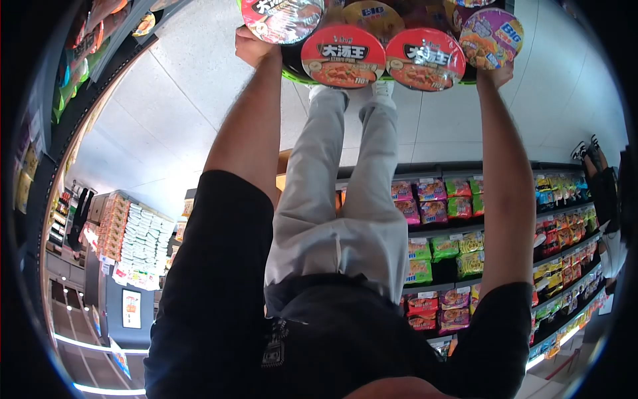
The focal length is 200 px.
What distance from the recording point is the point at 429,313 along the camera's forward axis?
1043 mm

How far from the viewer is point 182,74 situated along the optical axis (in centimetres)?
71.4

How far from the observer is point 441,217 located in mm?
1243

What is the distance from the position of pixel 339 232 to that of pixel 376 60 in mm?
390

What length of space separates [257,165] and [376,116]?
66.8 cm

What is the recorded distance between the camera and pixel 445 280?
1.110 metres

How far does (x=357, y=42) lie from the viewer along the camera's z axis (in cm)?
25.8

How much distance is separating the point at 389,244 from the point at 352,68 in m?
0.412

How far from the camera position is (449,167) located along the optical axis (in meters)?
1.306

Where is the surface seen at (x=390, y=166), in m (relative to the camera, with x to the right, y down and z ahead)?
(0.209, -0.095, 0.617)

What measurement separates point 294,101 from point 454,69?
84.0cm

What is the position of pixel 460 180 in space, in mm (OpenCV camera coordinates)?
(1013, -118, 1260)

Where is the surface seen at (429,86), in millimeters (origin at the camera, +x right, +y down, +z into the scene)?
(201, -209, 309)

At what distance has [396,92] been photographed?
84.8 cm

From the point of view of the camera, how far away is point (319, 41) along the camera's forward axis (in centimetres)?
26.5

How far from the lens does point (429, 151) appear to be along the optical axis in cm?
126.2

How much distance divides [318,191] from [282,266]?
0.217 metres
